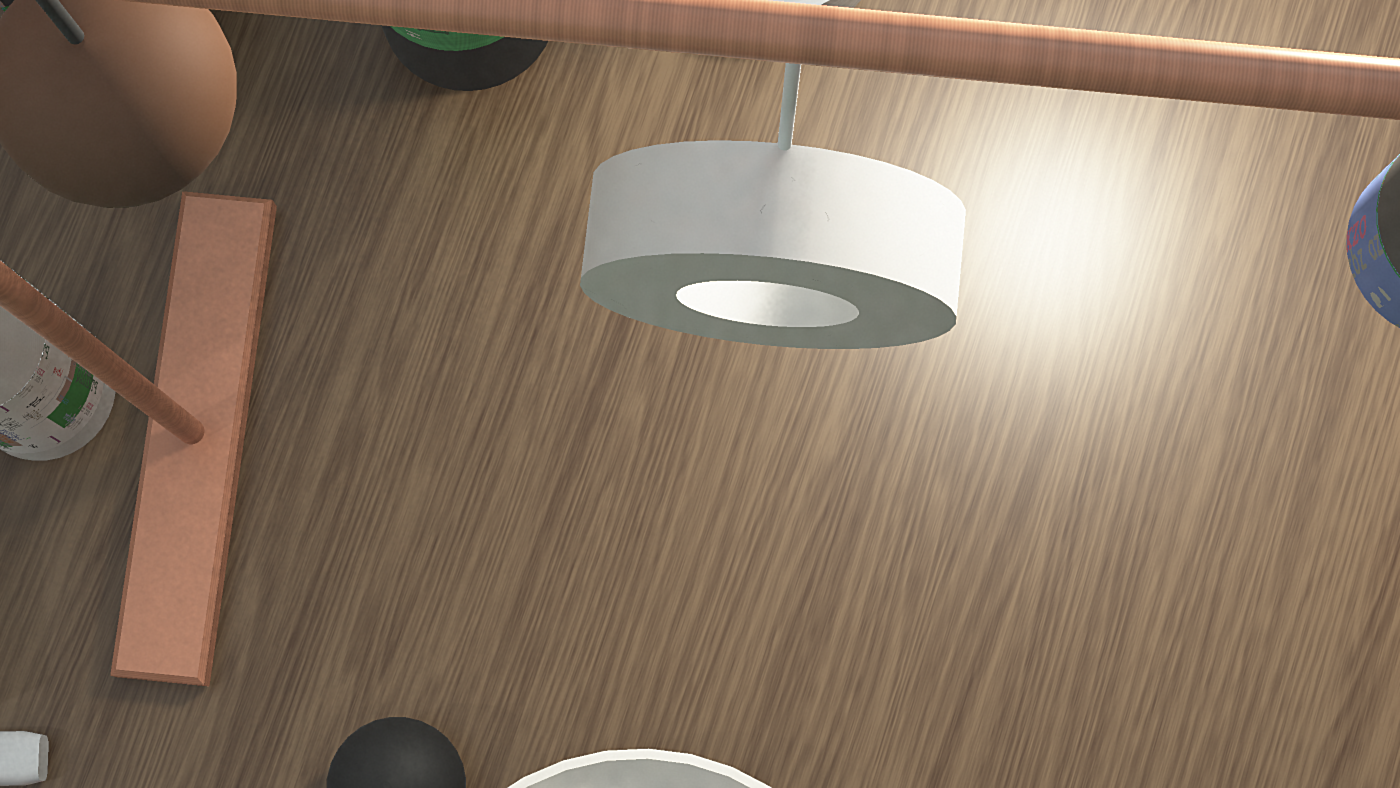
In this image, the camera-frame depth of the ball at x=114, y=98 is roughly 34 centimetres.
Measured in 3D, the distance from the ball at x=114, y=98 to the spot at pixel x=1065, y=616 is 45 centimetres.
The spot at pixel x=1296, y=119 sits 75 centimetres from the camera.
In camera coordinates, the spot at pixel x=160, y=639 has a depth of 71 centimetres.
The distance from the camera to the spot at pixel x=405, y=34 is 72 centimetres.
